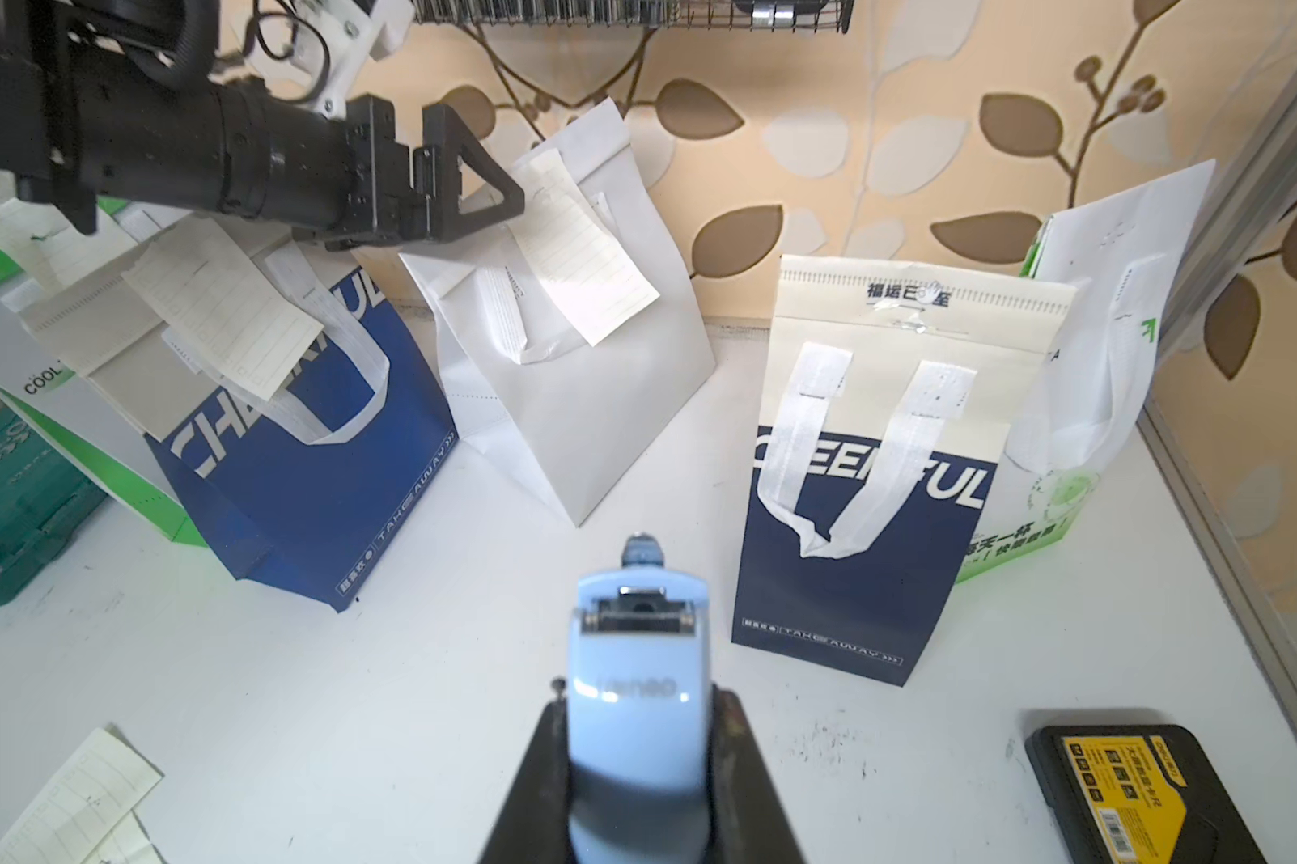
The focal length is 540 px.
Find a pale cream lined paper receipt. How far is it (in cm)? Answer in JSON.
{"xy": [592, 280], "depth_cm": 44.8}
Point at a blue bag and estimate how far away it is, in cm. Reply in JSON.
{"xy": [295, 509], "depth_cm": 39.9}
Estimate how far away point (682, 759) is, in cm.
7.8
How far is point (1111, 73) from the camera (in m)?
0.463
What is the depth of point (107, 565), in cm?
51.3
